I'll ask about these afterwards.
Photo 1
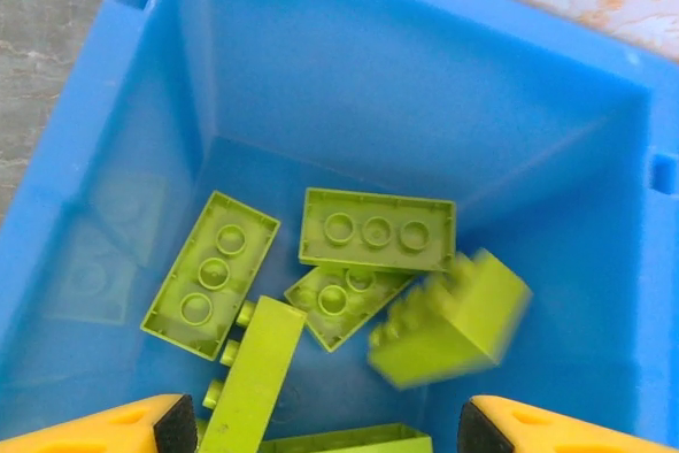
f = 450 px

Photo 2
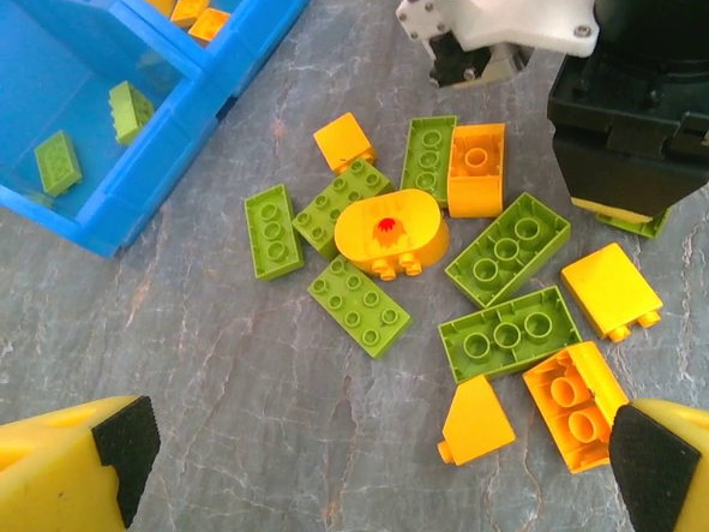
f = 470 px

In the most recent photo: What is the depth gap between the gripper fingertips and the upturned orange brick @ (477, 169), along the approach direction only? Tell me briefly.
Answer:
20.2 centimeters.
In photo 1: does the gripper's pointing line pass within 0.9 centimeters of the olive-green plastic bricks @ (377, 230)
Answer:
No
